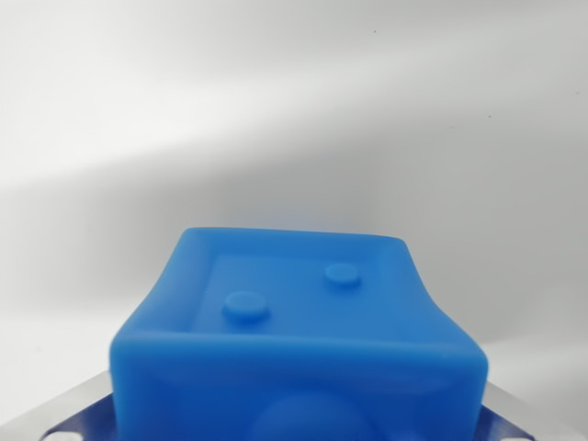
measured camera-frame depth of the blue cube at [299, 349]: 70 mm
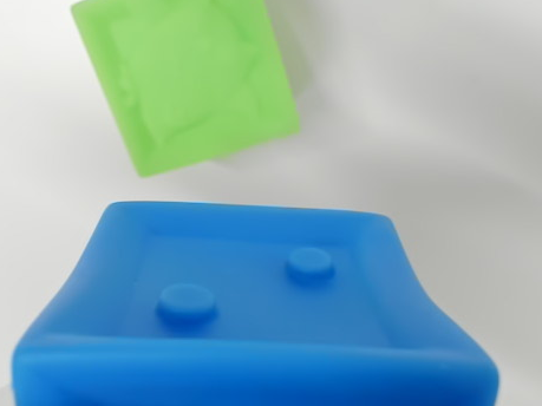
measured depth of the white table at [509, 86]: 235 mm
